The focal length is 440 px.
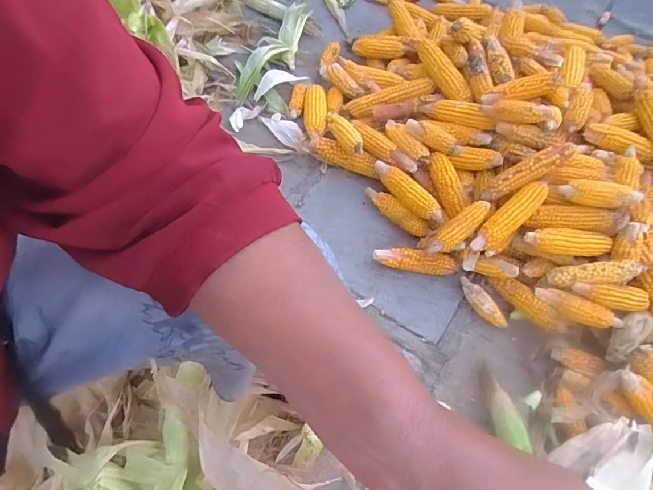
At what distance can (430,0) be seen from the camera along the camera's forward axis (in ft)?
4.37

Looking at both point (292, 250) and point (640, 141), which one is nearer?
point (292, 250)

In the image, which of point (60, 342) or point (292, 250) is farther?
point (60, 342)

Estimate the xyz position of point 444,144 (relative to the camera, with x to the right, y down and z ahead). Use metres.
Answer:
(0.237, -0.202, 0.888)

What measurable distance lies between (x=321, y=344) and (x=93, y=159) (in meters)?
0.14

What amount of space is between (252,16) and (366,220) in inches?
25.53

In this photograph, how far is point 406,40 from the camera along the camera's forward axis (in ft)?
3.47

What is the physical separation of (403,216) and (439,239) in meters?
0.10

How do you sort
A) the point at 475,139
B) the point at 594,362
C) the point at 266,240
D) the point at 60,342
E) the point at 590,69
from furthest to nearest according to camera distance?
the point at 590,69, the point at 475,139, the point at 594,362, the point at 60,342, the point at 266,240

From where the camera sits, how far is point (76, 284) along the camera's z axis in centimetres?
32.6

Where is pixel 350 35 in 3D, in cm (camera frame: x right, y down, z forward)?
(6.5, -55.6, 117.0)

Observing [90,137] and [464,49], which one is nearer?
[90,137]

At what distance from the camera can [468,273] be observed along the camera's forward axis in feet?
2.84

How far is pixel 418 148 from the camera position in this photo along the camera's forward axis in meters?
0.90

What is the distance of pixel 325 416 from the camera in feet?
0.69

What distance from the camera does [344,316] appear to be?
8.71 inches

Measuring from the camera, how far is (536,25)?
4.313 ft

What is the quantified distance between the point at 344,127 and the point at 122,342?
706 mm

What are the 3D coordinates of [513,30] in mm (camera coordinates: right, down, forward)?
(413, -475, 979)

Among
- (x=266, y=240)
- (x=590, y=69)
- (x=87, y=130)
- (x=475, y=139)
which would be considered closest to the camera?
(x=87, y=130)

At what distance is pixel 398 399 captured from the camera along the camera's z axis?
0.19m

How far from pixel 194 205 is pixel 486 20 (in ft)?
4.24

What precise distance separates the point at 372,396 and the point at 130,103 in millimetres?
175
